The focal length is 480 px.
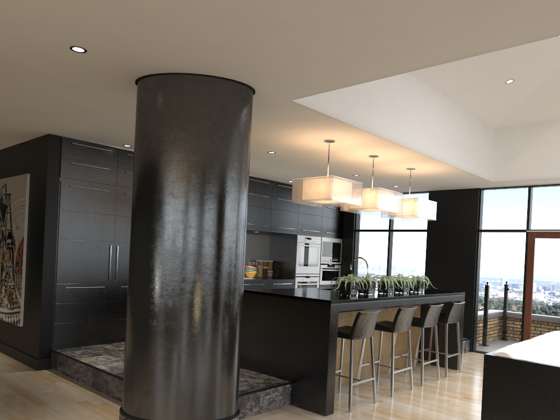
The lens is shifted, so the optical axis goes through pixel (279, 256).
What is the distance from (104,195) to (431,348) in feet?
15.9

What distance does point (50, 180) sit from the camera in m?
5.59

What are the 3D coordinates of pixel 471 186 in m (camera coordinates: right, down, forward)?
(3.15, -1.14, 7.94)

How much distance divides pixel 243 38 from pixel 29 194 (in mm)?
4218

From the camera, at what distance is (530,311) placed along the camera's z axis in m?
7.45

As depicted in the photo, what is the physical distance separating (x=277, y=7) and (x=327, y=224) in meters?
7.08

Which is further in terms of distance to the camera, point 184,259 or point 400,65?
point 184,259

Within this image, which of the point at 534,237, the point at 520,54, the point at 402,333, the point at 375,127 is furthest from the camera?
the point at 534,237

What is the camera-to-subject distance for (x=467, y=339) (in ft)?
26.2

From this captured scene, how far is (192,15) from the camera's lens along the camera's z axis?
2608mm

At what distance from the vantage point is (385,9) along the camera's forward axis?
2448mm

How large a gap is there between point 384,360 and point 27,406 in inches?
163

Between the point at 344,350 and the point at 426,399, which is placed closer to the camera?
the point at 426,399

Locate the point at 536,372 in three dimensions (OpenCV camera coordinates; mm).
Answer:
(1927, 874, 3623)

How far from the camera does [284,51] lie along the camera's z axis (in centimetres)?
302

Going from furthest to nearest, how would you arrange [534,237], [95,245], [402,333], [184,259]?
[534,237] > [402,333] > [95,245] > [184,259]

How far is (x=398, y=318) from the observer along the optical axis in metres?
5.23

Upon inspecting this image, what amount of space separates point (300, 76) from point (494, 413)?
298 cm

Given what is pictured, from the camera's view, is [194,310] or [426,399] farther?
[426,399]

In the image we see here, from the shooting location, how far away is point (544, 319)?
24.0ft

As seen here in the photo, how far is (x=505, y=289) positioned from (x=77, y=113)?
22.0ft

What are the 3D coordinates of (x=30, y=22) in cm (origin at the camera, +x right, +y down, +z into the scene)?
(-144, -135, 279)

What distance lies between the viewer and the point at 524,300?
7.54 m
